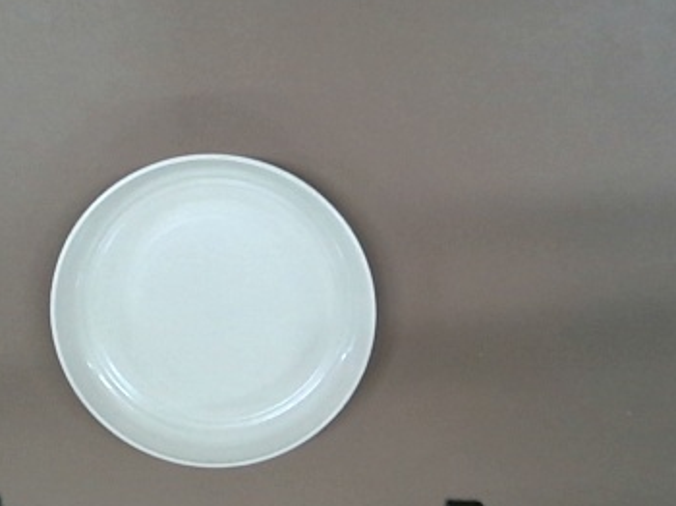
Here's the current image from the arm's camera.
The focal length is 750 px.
**Question:** Give me the depth of pixel (236, 418). Use cm. Leave out the unit.
**Answer:** 48.6

**Question:** Depth to the beige plate located at (213, 309), please. Use cm. Leave out the unit.
**Answer:** 47.5

**Question:** please estimate depth for pixel (109, 184)
Use cm. Leave out the unit.
**Answer:** 45.9

